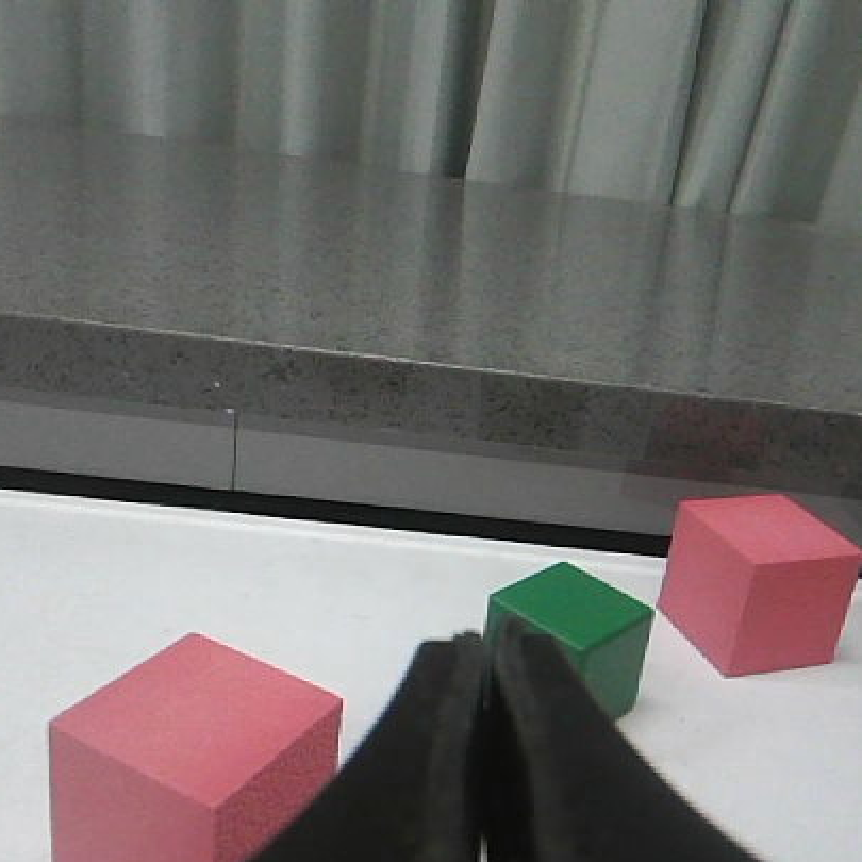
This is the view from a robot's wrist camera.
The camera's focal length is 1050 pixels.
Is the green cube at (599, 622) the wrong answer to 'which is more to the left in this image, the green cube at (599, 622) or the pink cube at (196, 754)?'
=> Yes
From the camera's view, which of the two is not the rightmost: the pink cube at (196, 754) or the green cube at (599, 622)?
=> The pink cube
